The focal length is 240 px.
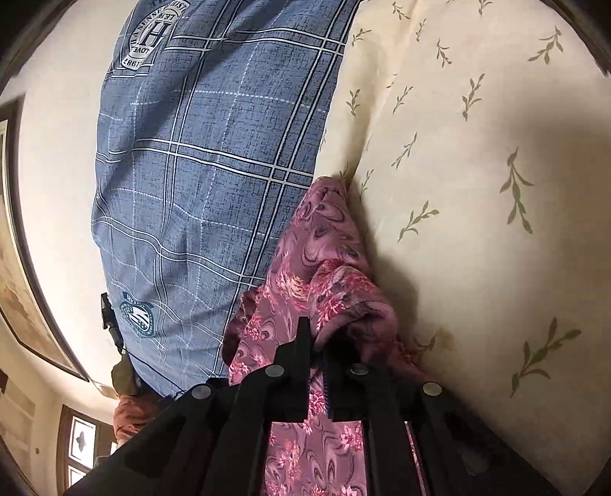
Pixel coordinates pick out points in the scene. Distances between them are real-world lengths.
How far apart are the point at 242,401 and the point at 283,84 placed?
0.819 ft

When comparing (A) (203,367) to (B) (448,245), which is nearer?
(B) (448,245)

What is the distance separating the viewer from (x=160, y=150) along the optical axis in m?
0.249

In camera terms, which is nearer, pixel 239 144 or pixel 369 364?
pixel 369 364

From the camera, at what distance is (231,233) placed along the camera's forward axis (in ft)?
0.921

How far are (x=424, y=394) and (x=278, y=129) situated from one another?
9.39 inches

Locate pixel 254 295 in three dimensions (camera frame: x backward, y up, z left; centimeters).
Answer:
(-29.7, -6.1, 6.6)

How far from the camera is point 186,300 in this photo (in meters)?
0.354

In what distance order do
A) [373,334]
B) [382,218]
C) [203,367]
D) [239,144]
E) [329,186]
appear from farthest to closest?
[203,367] → [239,144] → [329,186] → [382,218] → [373,334]

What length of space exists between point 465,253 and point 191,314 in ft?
1.329

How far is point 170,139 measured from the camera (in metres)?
0.240

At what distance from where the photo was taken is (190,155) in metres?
0.245

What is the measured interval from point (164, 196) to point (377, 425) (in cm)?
33.3

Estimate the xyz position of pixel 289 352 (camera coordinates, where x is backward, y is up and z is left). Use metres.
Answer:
(-0.091, -0.043, 0.007)

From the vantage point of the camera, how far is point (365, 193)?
162mm

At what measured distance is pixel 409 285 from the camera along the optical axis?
3.84 inches

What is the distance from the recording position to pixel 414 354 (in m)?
0.084
